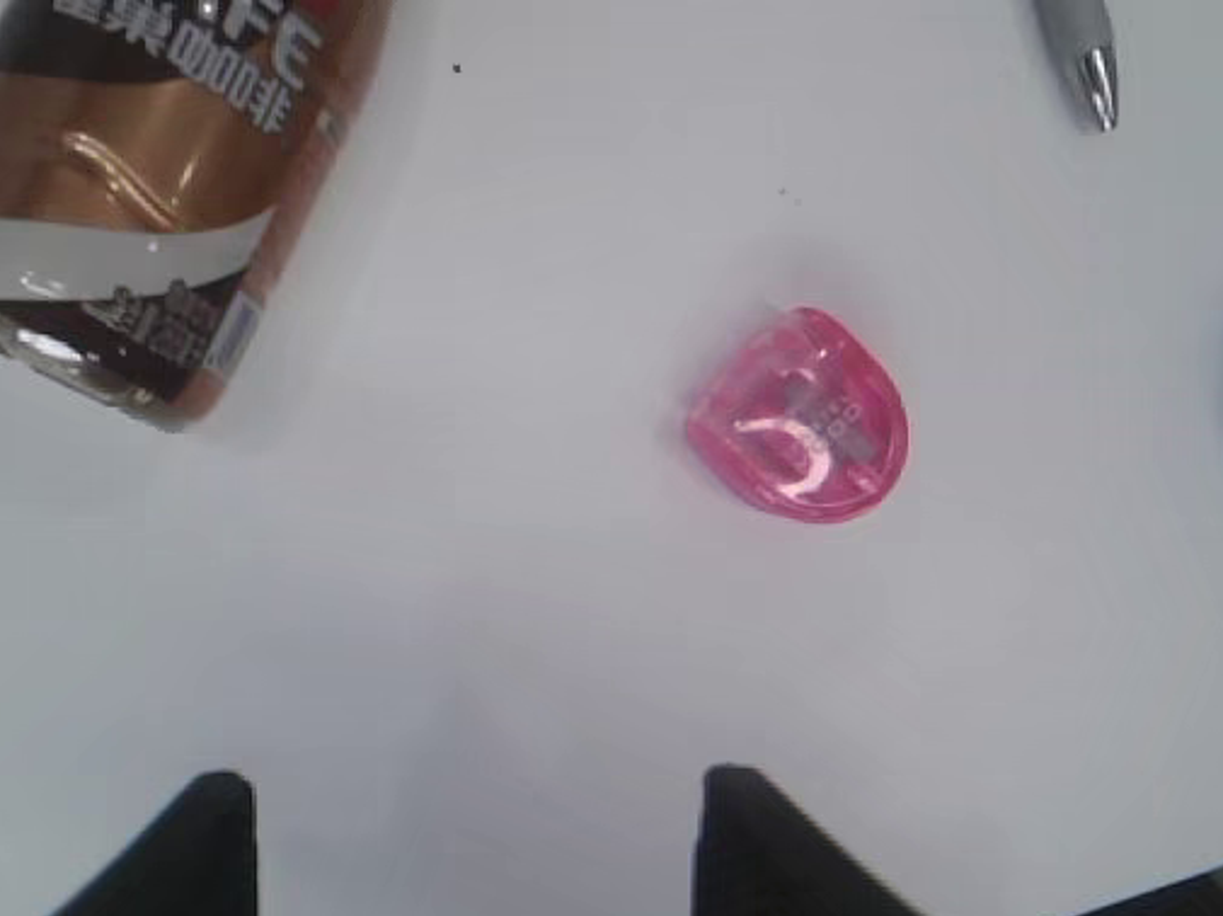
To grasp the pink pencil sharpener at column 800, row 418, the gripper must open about 4.2 centimeters.
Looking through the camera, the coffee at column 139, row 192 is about 17.9 centimeters away.
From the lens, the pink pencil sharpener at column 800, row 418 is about 24.0 centimeters away.
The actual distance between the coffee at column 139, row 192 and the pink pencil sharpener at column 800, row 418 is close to 13.4 centimeters.
